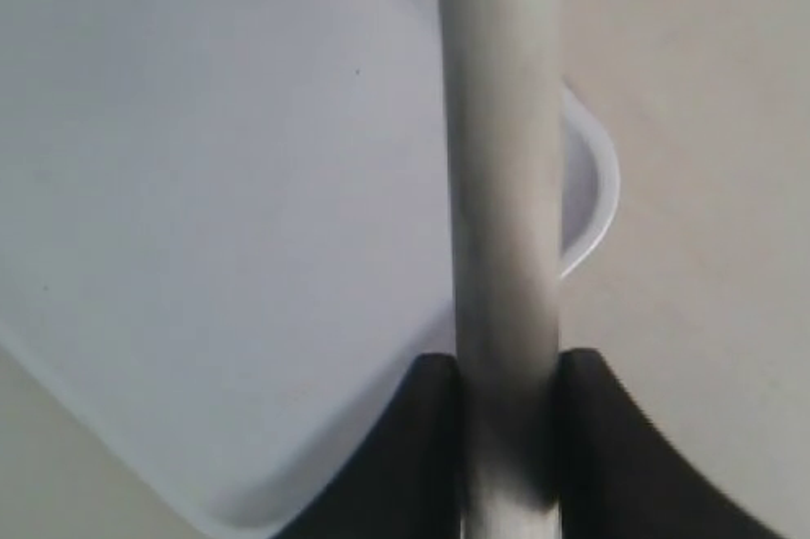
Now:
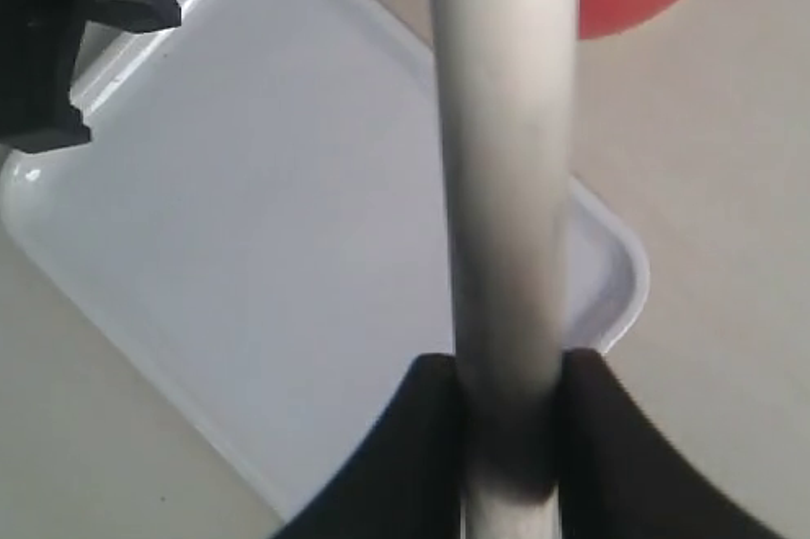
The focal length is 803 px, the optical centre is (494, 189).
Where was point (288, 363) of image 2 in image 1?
[137, 277]
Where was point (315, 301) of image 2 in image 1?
[170, 198]
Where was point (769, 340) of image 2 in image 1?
[773, 271]
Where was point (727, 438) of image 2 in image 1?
[705, 390]
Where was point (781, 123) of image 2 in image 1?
out of view
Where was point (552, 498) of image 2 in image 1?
moved
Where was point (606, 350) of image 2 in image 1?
[557, 277]
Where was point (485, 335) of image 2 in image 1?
on the gripper
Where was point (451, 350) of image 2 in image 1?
[353, 269]
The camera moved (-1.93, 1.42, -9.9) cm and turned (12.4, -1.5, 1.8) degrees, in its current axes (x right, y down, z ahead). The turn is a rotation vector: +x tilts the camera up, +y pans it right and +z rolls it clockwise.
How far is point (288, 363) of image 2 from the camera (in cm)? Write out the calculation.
In image 1: (137, 277)
Lens distortion: small
With the camera's turn undone = (137, 277) rotated by (-12.4, 1.5, -1.8) degrees = (151, 470)
Shift in x = 151 - 288 = -137 px
Pixels from centre = 151 - 494 = -343 px
Depth = (focal length * move right - pixels from centre * move ahead) / shift = (803 * (-1.93) - (-343) * (-9.9)) / (-137) = (-1549.79 - 3395.7) / (-137) = -4945.49 / (-137) = 36.1 cm
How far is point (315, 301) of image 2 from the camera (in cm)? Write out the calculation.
In image 1: (170, 198)
Lens distortion: small
With the camera's turn undone = (170, 198) rotated by (-12.4, 1.5, -1.8) degrees = (189, 384)
Shift in x = 189 - 315 = -126 px
Pixels from centre = 189 - 494 = -305 px
Depth = (focal length * move right - pixels from centre * move ahead) / shift = (803 * (-1.93) - (-305) * (-9.9)) / (-126) = (-1549.79 - 3019.5) / (-126) = -4569.29 / (-126) = 36.3 cm
